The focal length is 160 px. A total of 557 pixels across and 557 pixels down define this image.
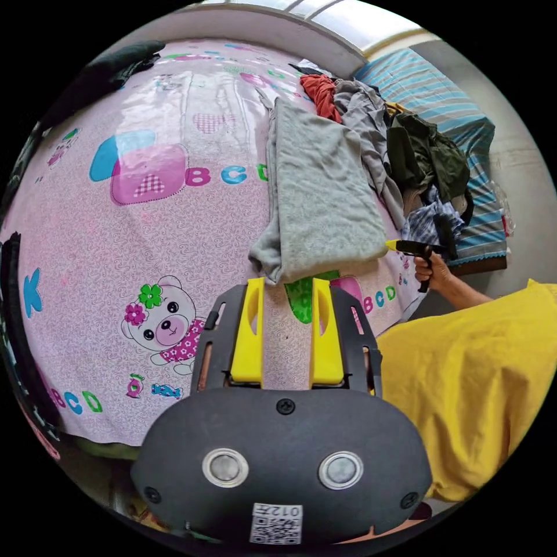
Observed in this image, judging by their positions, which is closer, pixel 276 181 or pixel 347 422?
pixel 347 422

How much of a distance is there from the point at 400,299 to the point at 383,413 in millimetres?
672

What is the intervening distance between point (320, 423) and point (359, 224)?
43.1cm

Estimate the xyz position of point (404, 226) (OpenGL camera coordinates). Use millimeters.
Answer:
(612, 286, -641)

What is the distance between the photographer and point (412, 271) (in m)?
0.656

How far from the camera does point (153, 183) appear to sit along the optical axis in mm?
219

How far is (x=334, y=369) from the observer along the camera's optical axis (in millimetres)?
64

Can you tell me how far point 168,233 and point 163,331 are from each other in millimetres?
166

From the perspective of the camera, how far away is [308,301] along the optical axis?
0.320 meters

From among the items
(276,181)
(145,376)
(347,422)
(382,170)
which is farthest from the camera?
(382,170)

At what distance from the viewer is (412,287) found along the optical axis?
635mm

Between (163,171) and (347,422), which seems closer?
(347,422)

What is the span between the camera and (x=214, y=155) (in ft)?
0.894

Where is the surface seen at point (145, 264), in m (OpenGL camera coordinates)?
(-0.222, 0.033, -0.215)

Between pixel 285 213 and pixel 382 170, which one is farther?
pixel 382 170

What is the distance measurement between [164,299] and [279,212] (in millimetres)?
249

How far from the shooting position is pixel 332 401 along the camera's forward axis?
0.156 ft

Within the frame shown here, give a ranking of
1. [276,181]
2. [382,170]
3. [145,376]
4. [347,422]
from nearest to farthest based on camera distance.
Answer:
[347,422], [145,376], [276,181], [382,170]

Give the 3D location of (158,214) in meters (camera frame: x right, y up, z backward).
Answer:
(-0.216, 0.123, -0.227)

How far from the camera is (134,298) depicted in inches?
8.01

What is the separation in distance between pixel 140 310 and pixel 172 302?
0.193 feet

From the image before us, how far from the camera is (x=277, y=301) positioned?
0.958ft

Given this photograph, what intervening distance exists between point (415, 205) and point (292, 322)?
92.4cm
